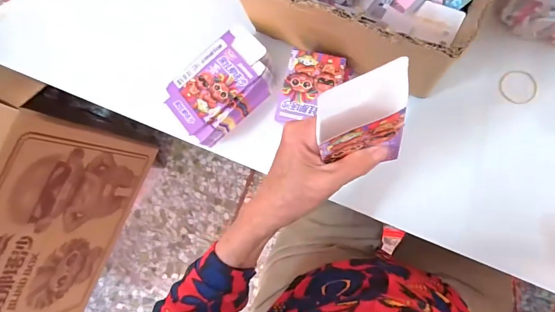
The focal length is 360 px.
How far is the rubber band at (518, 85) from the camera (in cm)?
45.0
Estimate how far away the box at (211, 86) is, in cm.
47.8
